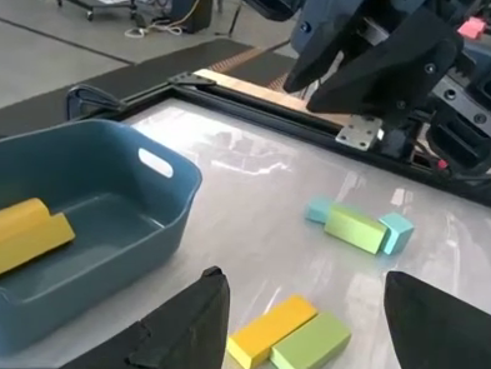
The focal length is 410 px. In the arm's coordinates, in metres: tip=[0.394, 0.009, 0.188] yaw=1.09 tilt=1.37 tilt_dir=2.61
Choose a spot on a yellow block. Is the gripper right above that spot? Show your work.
Yellow block: pixel (11, 242)
Going straight down, the gripper lands: below the image
Offset right in the image ~ -0.185 m
Offset up in the image ~ 0.173 m
Image right, in the arm's axes = (cos(yaw), sin(yaw)) = (cos(1.09), sin(1.09)) = (0.462, 0.887)
Image up, in the arm's axes = (-sin(yaw), cos(yaw)) = (-0.887, 0.462)
Move = offset right * image right + offset up * image up = -0.185 * (0.462, 0.887) + 0.173 * (-0.887, 0.462) = (-0.239, -0.084) m
New position = tip + move = (0.394, 0.009) + (-0.239, -0.084) = (0.155, -0.075) m
Length of the move = sqrt((-0.239)**2 + (-0.084)**2) = 0.253 m
Lined up (within 0.02 m)? 0.253 >= 0.02, so no
